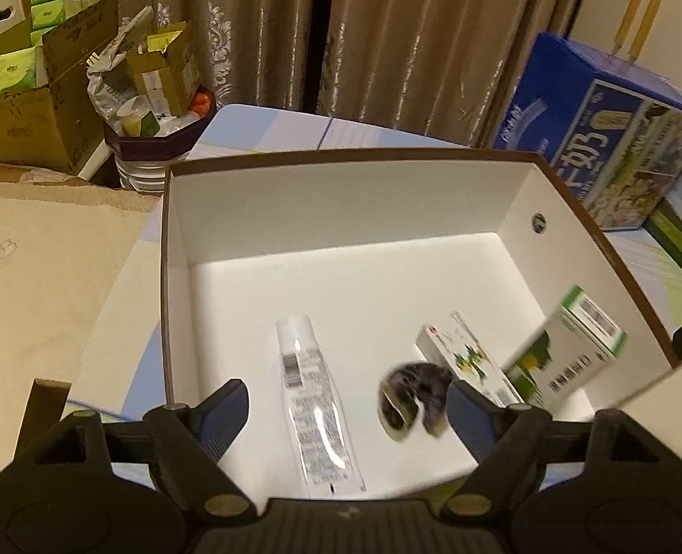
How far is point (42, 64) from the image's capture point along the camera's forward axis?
2.087 feet

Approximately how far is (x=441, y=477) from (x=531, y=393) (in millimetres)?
100

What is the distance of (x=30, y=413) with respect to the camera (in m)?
0.38

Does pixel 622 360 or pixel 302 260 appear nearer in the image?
pixel 622 360

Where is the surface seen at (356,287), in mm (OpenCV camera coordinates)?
(14, 9, 382)

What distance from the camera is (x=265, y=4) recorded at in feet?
3.79

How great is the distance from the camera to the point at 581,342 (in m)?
0.25

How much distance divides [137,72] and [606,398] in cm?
105.4

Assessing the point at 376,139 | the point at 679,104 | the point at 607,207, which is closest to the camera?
the point at 679,104

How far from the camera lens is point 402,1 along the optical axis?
1.13m

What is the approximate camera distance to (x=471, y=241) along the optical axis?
44.1cm

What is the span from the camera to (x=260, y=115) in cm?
54.8

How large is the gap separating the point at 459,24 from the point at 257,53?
71.5cm

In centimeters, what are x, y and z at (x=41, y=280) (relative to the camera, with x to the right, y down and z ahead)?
(-57.5, 0.3, 64.5)

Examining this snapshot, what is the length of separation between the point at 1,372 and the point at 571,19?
5.625ft

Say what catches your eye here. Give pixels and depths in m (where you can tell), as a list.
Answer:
- white box (175,266)
- green carton (564,350): 0.260 m
- flat carton (464,364): 0.314 m
- tube (315,400): 0.292 m

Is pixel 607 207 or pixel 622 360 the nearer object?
pixel 622 360

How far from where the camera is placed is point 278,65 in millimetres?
1351
